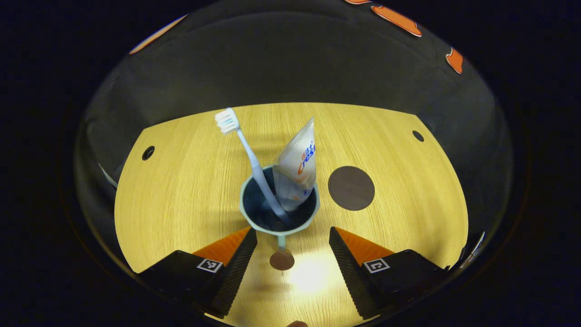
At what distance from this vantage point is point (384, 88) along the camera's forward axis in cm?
31.9

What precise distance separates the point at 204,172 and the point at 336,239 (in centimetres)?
26.5

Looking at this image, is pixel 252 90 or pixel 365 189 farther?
pixel 252 90

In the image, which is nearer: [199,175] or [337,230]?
[337,230]

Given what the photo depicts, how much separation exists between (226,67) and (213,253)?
0.375 metres

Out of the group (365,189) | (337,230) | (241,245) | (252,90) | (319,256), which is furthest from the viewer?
(252,90)

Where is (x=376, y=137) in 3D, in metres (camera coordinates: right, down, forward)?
(0.239, -0.088, 0.342)

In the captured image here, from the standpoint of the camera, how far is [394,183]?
26.2 centimetres

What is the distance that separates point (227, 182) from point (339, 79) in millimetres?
387

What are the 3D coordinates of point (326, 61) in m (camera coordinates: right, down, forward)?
(0.086, -0.280, 0.248)

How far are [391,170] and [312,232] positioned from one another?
243 millimetres

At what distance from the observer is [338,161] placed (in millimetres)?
289

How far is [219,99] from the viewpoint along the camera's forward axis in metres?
0.320

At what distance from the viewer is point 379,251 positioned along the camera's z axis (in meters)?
0.079

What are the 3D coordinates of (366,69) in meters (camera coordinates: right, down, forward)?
(0.202, -0.289, 0.262)

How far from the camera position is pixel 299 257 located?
0.183 m

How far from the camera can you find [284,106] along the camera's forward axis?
38.4 cm

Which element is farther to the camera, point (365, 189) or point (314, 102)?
point (314, 102)

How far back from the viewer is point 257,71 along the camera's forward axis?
0.265 metres

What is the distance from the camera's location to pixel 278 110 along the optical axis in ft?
1.230

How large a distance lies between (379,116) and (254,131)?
1.355 ft

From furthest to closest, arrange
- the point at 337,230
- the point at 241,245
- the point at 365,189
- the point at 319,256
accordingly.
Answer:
the point at 365,189, the point at 319,256, the point at 337,230, the point at 241,245

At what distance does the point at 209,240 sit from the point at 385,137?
1.629ft
